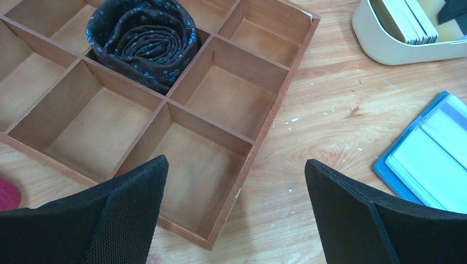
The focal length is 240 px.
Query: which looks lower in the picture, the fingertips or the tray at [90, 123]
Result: The fingertips.
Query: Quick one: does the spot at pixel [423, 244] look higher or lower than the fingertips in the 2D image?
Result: Lower.
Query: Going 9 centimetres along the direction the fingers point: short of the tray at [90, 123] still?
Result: No.
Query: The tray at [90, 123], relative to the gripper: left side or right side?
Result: Left.
